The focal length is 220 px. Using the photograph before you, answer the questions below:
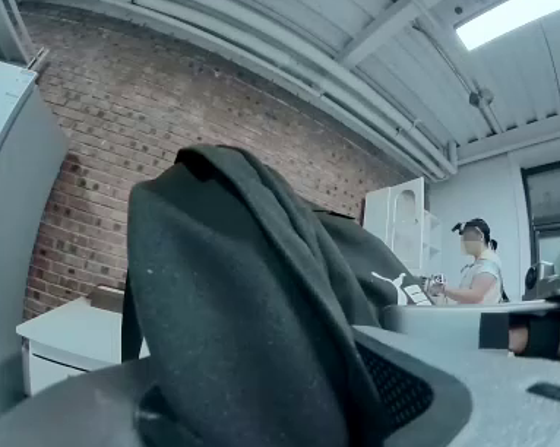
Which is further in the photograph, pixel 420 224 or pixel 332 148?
pixel 332 148

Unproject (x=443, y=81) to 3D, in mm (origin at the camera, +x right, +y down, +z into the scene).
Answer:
(1447, -1296, 1471)

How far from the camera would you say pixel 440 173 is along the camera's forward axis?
213.2 centimetres

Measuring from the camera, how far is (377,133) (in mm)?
1866

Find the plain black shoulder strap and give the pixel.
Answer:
(244, 363)

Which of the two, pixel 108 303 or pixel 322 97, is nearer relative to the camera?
pixel 108 303

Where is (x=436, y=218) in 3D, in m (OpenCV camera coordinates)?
(1.622, -0.053, 1.978)

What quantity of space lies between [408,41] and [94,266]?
258.4cm

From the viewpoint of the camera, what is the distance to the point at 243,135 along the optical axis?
1.43m

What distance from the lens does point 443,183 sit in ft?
7.39

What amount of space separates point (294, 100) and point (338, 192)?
0.84 metres

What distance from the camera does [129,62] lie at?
1.11 meters

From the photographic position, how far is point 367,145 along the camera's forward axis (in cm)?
200.5

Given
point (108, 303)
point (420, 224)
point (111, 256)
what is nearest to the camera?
point (108, 303)

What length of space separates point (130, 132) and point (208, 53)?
836mm

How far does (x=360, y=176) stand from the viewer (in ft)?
6.22

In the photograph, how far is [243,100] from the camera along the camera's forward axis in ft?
4.79

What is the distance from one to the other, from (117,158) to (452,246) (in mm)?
3021
